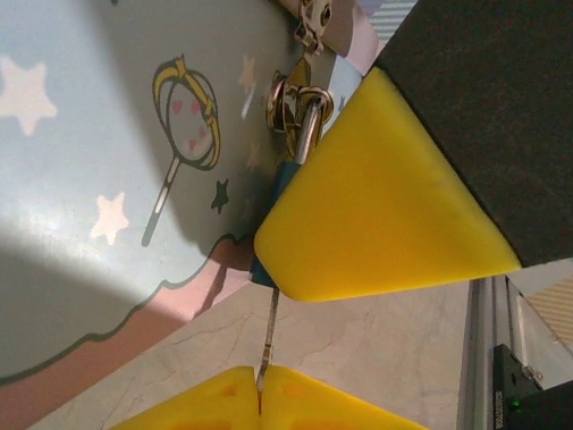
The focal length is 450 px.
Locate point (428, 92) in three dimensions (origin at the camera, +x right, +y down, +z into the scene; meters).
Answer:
(0.019, -0.016, 0.061)

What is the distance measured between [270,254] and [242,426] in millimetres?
34

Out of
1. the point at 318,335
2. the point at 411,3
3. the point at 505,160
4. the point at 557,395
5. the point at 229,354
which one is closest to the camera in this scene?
the point at 505,160

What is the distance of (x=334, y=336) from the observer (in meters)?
0.276

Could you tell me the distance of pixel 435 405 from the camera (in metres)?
0.311

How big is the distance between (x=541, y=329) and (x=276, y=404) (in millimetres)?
638

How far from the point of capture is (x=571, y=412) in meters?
0.332

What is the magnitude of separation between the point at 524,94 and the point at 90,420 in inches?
6.24

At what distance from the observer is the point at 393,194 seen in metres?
0.067

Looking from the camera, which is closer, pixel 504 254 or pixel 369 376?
pixel 504 254

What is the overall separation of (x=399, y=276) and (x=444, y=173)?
2.0cm

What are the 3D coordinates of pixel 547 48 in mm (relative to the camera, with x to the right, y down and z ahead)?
(31, -20, 54)

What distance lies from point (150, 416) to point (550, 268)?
0.674 metres

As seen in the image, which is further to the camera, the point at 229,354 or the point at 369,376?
the point at 369,376

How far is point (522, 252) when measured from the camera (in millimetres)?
66

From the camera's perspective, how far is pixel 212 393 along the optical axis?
0.254 feet

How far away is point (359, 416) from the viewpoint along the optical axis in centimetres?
7.0

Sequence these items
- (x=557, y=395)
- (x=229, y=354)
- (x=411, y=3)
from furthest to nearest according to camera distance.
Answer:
(x=411, y=3)
(x=557, y=395)
(x=229, y=354)

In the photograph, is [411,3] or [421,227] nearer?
[421,227]

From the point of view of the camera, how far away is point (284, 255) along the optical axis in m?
0.088

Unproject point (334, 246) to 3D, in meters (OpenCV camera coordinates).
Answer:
(0.008, 0.006, 0.080)

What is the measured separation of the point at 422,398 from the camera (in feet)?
1.001

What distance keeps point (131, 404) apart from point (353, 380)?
0.144 metres
